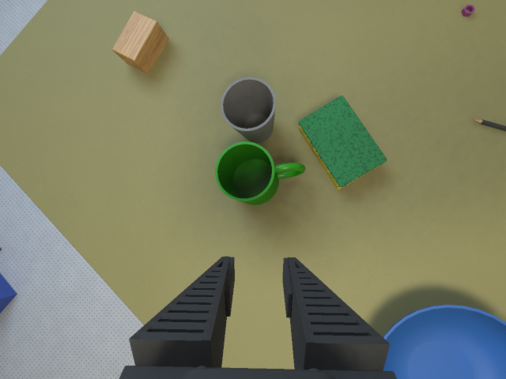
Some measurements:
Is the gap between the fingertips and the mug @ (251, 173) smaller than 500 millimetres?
yes

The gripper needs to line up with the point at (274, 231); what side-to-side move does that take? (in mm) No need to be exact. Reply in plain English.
23 millimetres to the right, more or less.

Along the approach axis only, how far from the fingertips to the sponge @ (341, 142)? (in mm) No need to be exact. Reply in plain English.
250 millimetres in the pointing direction.

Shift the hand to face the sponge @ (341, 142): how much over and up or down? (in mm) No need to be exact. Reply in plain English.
107 millimetres to the right and 8 millimetres up, roughly.

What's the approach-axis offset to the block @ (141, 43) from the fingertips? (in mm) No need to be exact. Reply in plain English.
It's 347 millimetres.

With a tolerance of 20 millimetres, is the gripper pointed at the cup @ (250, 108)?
no

